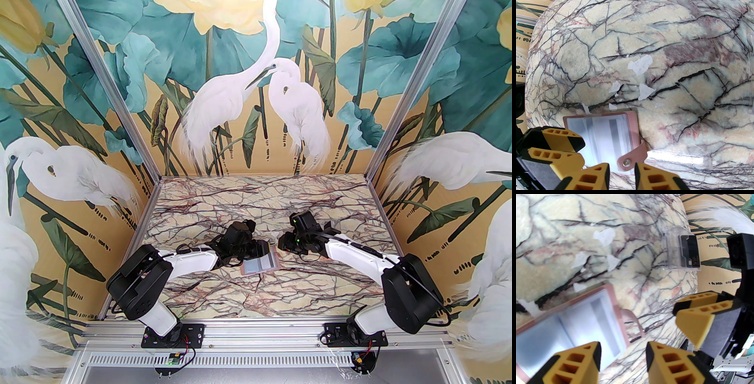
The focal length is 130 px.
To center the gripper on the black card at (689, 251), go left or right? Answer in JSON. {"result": "right"}
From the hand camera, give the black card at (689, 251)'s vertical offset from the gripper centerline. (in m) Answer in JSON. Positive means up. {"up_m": 0.035}
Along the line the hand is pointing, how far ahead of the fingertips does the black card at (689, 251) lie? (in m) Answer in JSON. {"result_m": 0.220}
